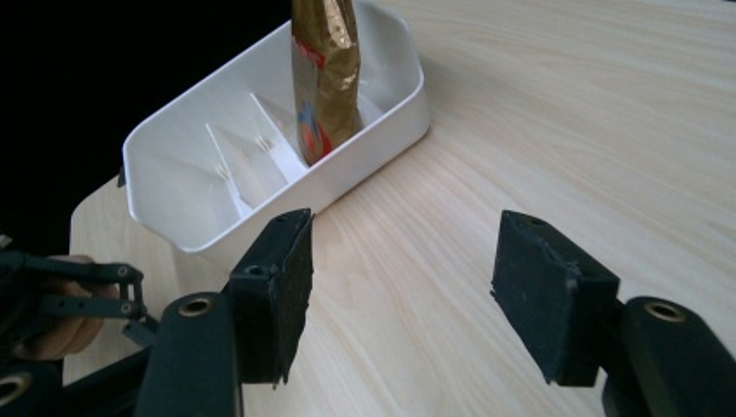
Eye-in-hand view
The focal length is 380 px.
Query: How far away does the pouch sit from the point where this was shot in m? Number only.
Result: 0.266
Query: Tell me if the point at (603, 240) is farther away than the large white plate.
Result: large white plate not found
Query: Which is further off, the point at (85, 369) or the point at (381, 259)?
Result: point at (85, 369)
